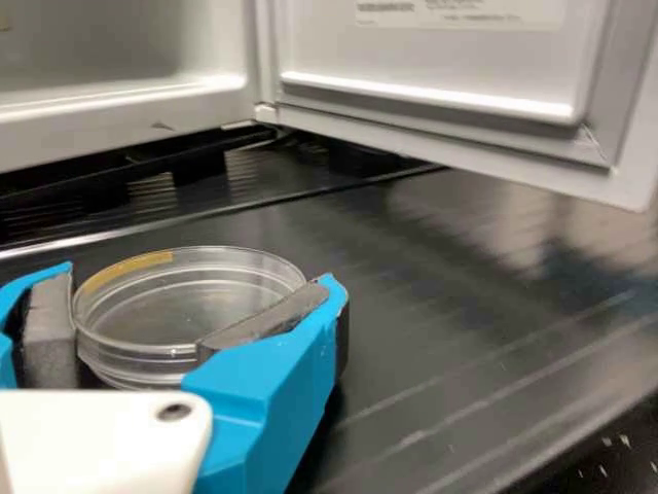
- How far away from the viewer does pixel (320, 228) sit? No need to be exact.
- about 12 inches
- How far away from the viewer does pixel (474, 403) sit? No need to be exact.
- about 7 inches
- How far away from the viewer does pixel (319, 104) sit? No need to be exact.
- about 15 inches
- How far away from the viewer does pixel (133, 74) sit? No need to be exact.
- about 20 inches
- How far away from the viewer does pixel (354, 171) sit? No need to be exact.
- about 16 inches
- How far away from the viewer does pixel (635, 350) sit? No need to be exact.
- about 8 inches
